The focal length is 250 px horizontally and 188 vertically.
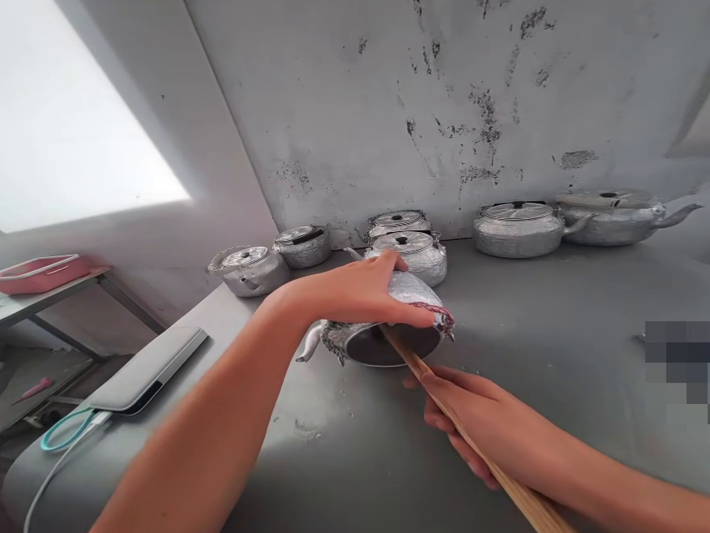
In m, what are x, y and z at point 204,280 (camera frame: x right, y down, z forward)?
(-0.623, 0.076, 0.999)

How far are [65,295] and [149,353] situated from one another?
0.894 metres

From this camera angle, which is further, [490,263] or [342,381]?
[490,263]

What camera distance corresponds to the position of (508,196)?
595 millimetres

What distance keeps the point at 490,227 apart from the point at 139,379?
652mm

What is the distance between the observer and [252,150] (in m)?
0.568

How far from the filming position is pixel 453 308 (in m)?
0.412

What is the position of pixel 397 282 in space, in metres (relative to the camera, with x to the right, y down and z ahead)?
(0.045, 0.022, 0.279)

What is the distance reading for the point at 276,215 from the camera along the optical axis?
0.693 meters

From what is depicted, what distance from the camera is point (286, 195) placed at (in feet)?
2.105

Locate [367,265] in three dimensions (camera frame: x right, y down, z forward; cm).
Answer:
(1.2, -0.1, 25.7)

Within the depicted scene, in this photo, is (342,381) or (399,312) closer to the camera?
(399,312)

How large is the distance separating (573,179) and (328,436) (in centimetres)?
73.2

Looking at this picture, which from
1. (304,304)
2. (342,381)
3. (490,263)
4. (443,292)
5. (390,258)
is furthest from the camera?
(490,263)

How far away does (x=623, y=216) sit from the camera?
1.475 ft

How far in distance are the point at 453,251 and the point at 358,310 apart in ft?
1.528

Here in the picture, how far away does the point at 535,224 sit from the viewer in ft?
1.514

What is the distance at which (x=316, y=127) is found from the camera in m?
0.523

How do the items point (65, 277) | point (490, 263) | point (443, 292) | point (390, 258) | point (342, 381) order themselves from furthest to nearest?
point (65, 277)
point (490, 263)
point (443, 292)
point (342, 381)
point (390, 258)

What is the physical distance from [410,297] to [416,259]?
0.566ft

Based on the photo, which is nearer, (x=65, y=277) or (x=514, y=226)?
(x=514, y=226)

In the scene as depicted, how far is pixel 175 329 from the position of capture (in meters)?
0.458

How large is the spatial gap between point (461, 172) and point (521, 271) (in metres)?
0.305
